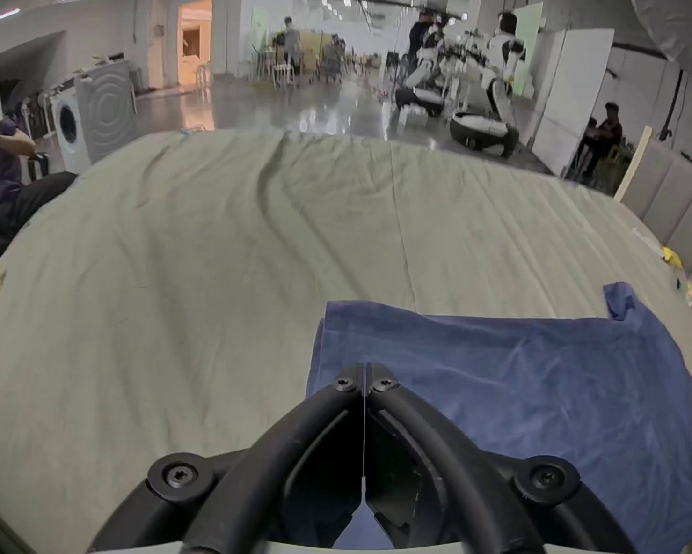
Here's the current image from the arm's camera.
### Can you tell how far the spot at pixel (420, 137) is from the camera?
240 centimeters

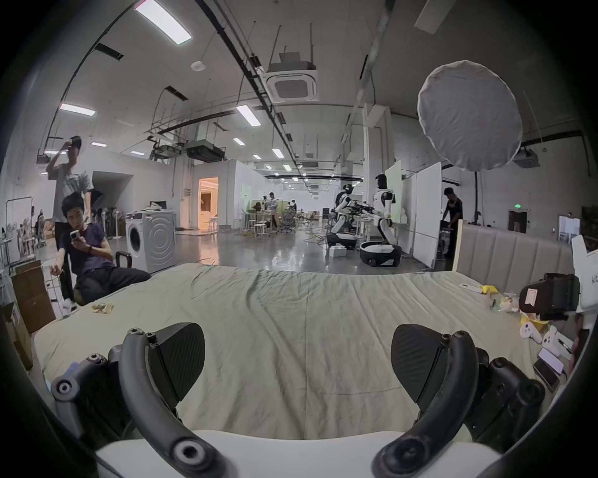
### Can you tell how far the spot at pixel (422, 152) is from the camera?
567 centimeters

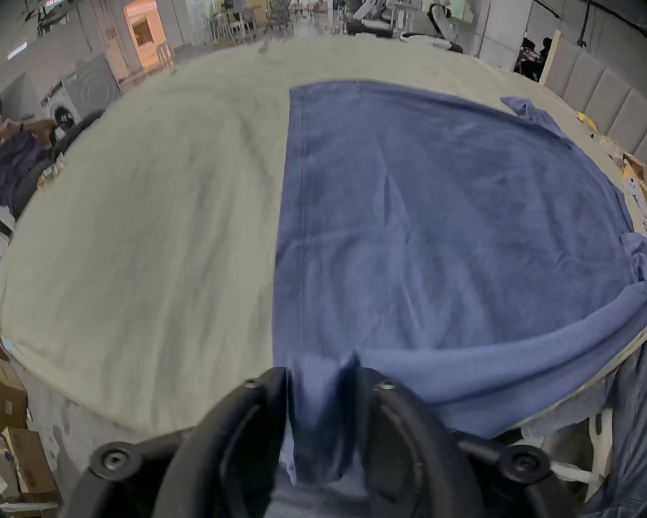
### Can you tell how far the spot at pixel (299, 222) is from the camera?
18 centimeters

